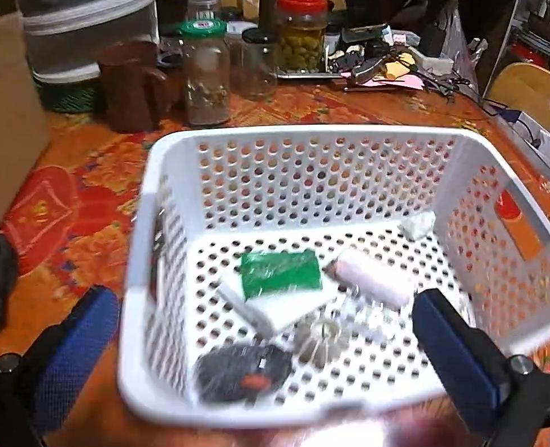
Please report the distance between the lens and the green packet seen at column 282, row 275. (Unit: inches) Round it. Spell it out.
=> eleven inches
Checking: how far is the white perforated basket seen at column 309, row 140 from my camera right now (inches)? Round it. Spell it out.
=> eleven inches
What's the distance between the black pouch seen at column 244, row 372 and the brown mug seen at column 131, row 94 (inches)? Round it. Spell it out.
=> fifteen inches
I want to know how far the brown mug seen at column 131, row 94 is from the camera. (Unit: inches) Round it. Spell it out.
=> sixteen inches
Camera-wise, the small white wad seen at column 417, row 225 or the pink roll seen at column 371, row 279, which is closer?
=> the pink roll
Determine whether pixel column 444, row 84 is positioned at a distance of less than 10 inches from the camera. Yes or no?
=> no
